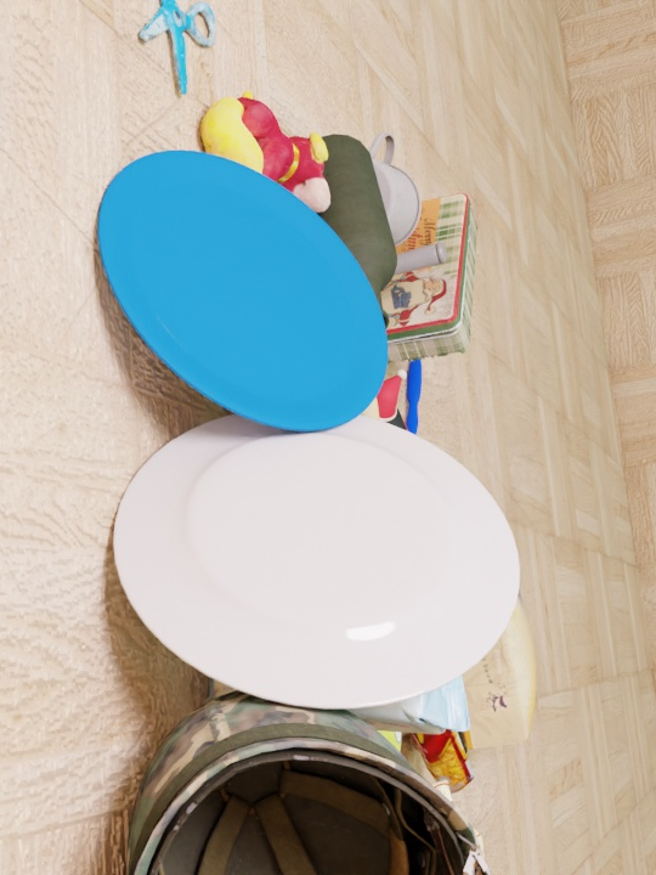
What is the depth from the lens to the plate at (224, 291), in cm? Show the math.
Opposite edges: (104, 191), (374, 397)
True size parallel to the image plane ≈ 22.9 cm
Apparent size = √((374 − 104)² + (397 − 191)²) = 340 px
Focal length ≈ 1110 px
Depth = focal length × true size ÷ apparent size = 1110 × 22.9 ÷ 340 = 74.8 cm
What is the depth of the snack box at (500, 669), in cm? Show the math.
Opposite edges: (517, 601), (527, 738)
True size parallel to the image plane ≈ 14.7 cm
Apparent size = √((527 − 517)² + (738 − 601)²) = 137 px
Depth = focal length × true size ÷ apparent size = 1110 × 14.7 ÷ 137 = 119.1 cm
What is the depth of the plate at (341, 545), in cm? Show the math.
Opposite edges: (115, 563), (520, 563)
True size parallel to the image plane ≈ 24.1 cm
Apparent size = 520 − 115 = 405 px
Depth = focal length × true size ÷ apparent size = 1110 × 24.1 ÷ 405 = 66.1 cm
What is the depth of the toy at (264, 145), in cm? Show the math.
Opposite edges: (200, 121), (330, 191)
True size parallel to the image plane ≈ 11.8 cm
Apparent size = √((330 − 200)² + (191 − 121)²) = 148 px
Depth = focal length × true size ÷ apparent size = 1110 × 11.8 ÷ 148 = 88.5 cm
